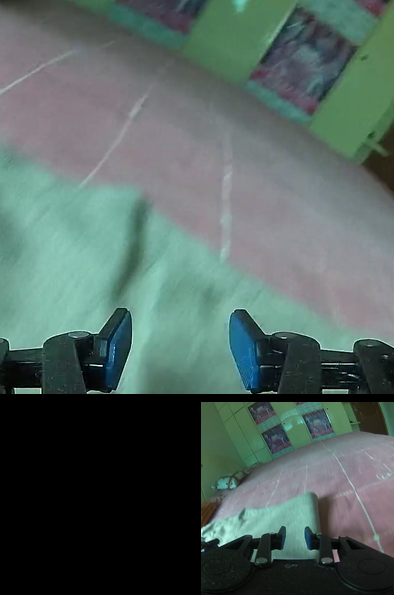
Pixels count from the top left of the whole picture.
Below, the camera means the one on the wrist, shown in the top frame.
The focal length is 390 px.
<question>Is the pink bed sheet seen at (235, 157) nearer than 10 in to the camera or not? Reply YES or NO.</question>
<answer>NO</answer>
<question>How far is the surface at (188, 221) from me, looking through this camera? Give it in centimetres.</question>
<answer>Looks like 31.7 cm.</answer>
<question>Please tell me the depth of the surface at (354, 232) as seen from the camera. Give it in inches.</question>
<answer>22.2 in.</answer>
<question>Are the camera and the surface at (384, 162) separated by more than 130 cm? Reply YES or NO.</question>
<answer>YES</answer>
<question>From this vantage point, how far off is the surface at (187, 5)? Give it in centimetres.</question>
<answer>The depth is 174.7 cm.</answer>
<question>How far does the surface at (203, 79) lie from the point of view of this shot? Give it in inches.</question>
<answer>I'd estimate 36.8 in.</answer>
